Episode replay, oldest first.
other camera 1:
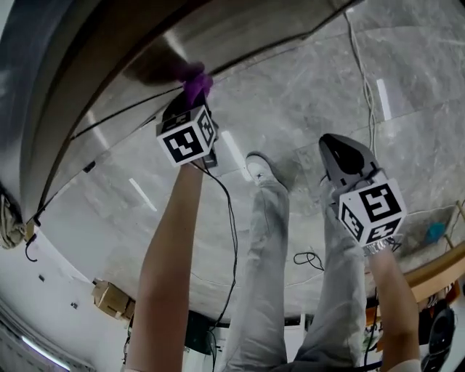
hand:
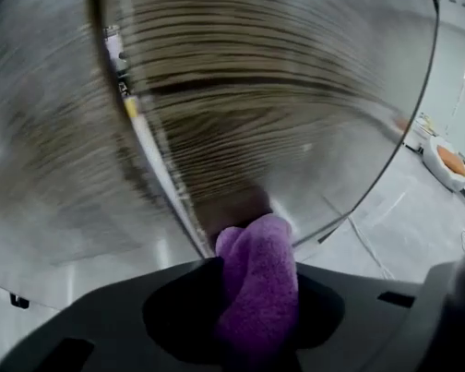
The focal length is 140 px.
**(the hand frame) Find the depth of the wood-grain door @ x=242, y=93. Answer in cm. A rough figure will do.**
5cm

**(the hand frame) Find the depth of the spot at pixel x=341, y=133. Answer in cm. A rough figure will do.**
8cm

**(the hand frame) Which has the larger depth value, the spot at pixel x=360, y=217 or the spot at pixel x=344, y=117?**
The spot at pixel x=360, y=217

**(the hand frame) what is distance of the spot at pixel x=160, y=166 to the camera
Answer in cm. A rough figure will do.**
5cm

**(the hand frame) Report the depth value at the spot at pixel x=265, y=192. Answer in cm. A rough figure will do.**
9cm

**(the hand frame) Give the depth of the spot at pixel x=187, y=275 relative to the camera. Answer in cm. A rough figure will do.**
7cm

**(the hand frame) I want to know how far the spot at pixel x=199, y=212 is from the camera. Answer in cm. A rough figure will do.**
8cm

